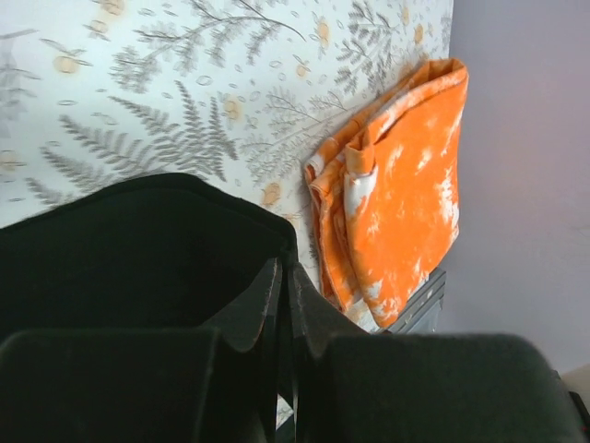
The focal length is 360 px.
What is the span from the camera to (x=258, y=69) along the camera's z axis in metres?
0.271

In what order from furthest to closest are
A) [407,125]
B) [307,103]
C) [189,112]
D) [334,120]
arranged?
[407,125], [334,120], [307,103], [189,112]

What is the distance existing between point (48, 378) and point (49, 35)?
0.206m

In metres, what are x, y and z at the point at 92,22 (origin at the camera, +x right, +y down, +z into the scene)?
(-0.103, -0.107, 0.189)

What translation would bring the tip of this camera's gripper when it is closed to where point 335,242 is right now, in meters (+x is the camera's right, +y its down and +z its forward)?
(0.050, 0.000, 0.219)

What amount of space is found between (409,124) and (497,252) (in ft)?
1.086

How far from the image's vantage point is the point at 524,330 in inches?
23.83

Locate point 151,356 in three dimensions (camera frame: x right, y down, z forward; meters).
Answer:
(-0.012, 0.012, 0.032)

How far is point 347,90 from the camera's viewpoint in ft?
1.149

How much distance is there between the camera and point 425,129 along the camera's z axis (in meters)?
0.397

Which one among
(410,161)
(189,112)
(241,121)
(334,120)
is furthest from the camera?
(410,161)

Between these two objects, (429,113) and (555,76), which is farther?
(555,76)

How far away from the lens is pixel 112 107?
0.676 ft

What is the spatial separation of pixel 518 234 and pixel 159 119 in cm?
54.0

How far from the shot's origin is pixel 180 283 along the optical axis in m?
0.252

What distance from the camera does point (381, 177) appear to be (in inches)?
14.86

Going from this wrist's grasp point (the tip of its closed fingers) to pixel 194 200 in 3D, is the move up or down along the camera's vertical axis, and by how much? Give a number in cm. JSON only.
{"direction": "up", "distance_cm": 3.4}

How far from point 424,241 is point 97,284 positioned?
379mm

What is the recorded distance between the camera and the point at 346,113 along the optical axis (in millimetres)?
357

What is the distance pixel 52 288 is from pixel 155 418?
0.710 feet

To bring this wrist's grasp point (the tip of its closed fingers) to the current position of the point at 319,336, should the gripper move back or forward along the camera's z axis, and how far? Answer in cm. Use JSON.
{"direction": "back", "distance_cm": 7.6}

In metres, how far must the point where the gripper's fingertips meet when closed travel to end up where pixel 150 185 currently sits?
0.127

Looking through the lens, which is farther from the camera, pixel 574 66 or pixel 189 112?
pixel 574 66

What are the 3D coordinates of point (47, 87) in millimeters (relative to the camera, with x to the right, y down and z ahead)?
(-123, -70, 183)

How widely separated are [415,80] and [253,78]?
0.221 metres

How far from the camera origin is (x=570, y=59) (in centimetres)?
42.1

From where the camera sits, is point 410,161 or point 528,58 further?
point 528,58
